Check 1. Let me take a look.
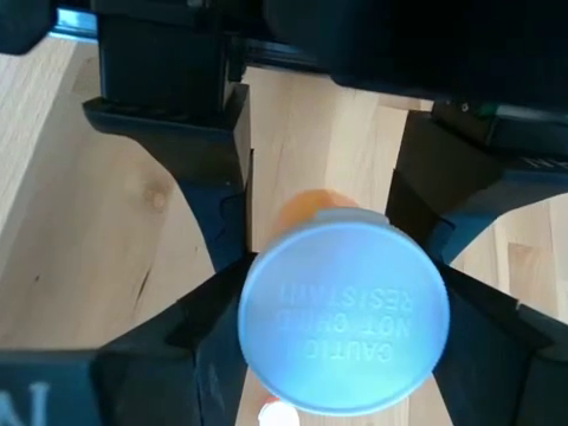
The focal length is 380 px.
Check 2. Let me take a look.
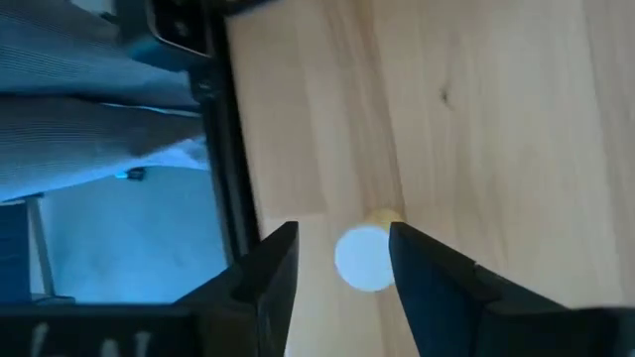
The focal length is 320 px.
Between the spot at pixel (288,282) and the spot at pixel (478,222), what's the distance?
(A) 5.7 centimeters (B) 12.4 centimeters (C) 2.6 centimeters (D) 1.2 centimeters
(B)
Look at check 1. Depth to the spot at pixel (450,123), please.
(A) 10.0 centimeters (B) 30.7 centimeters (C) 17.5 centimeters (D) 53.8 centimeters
(A)
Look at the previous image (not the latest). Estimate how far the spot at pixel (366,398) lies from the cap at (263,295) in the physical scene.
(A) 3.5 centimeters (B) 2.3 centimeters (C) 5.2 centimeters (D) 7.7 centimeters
(A)
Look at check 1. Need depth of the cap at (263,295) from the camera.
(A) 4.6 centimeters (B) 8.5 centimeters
(B)
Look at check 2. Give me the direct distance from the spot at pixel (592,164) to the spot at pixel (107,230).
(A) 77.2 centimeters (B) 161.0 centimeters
(B)
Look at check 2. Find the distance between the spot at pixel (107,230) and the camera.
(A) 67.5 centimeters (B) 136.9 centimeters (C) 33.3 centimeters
(B)
